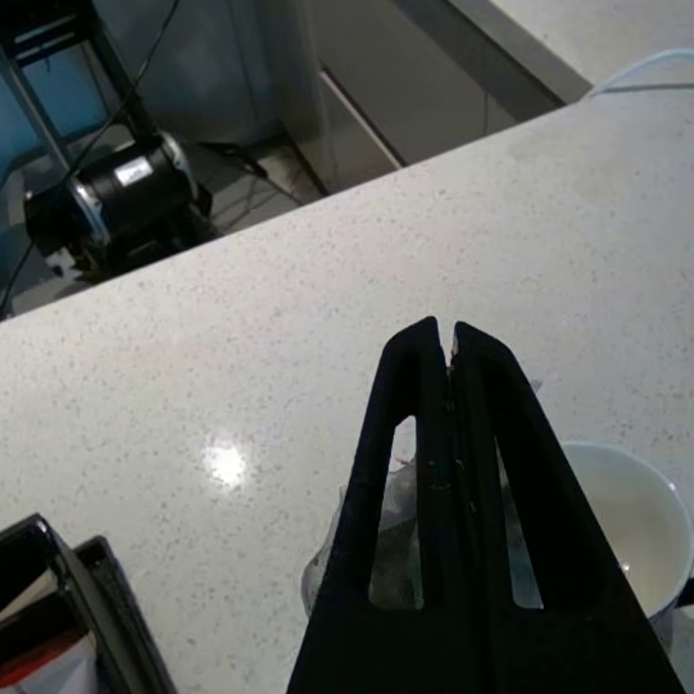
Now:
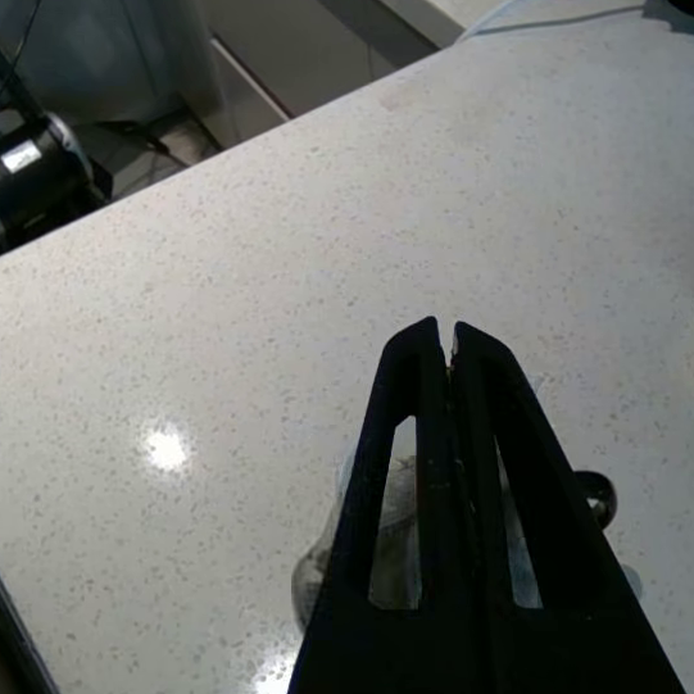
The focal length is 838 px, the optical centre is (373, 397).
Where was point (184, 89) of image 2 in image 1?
[285, 116]
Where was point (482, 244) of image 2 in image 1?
[605, 298]
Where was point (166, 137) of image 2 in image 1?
[263, 161]
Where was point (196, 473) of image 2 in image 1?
[318, 496]
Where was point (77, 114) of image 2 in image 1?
[184, 134]
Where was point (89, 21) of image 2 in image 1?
[203, 46]
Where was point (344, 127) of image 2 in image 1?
[472, 173]
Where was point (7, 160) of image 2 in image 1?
[120, 174]
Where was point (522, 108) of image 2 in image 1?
[649, 168]
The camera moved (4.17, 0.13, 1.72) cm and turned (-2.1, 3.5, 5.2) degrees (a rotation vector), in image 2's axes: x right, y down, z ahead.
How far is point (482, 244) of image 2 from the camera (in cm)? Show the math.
In image 1: (605, 298)
Lens distortion: small
Corrected for the turn = (605, 298) rotated by (2.1, -3.5, -5.2) degrees = (541, 250)
Disparity in x = 541 - 482 = 59 px
Pixels from centre = 541 - 373 = 168 px
Depth = (focal length * move right - pixels from centre * move ahead) / disparity = (838 * 4.17 - 168 * 1.72) / 59 = (3494.46 - 288.96) / 59 = 3205.5 / 59 = 54.3 cm
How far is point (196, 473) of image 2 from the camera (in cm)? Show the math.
In image 1: (318, 496)
Lens distortion: small
Corrected for the turn = (318, 496) rotated by (2.1, -3.5, -5.2) degrees = (275, 472)
Disparity in x = 275 - 196 = 79 px
Pixels from centre = 275 - 373 = -98 px
Depth = (focal length * move right - pixels from centre * move ahead) / disparity = (838 * 4.17 - (-98) * 1.72) / 79 = (3494.46 - (-168.56)) / 79 = 3663.02 / 79 = 46.4 cm
